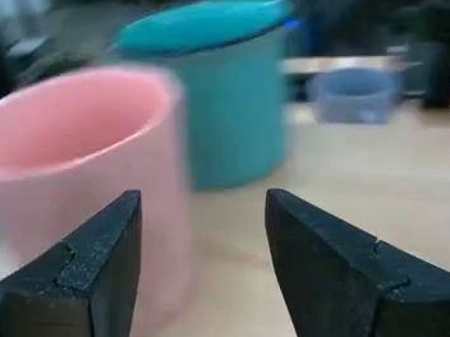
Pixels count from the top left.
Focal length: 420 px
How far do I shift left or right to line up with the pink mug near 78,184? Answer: 4.1 cm to the left
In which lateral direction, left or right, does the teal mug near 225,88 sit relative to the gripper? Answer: right
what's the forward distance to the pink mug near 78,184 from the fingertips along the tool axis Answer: approximately 3.3 cm
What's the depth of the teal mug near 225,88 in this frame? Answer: approximately 24.9 cm
